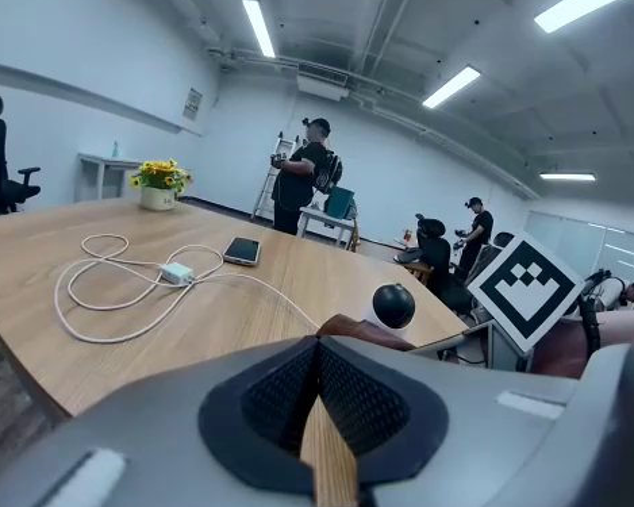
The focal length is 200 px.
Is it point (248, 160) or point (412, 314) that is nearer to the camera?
point (412, 314)

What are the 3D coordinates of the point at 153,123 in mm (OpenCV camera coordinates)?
(-2507, -1938, 2258)

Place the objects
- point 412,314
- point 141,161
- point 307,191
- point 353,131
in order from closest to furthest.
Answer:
point 412,314 < point 307,191 < point 141,161 < point 353,131

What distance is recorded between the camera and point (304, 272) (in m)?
0.519

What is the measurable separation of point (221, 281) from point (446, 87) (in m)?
3.226

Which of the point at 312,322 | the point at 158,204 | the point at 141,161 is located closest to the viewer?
the point at 312,322

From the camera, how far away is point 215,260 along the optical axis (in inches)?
16.81

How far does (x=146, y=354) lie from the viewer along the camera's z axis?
170 millimetres

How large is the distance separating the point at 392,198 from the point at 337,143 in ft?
5.176

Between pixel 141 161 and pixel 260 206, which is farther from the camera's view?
pixel 260 206

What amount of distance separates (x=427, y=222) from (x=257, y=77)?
436.0 centimetres

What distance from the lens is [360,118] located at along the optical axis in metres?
3.556

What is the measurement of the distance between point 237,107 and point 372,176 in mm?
3141

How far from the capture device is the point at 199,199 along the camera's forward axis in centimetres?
390.0

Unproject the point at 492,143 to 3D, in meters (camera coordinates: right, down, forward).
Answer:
(4.043, -2.438, 3.434)

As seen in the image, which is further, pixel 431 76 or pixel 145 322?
pixel 431 76

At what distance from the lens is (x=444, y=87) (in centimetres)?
189.7

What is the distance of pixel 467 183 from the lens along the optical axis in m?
3.917

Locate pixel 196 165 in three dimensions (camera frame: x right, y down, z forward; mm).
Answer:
(-2546, -1825, 3713)

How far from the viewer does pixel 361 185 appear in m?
3.908

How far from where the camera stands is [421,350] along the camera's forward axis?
16.4cm

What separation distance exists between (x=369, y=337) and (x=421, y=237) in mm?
1691

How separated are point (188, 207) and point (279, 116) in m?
3.771
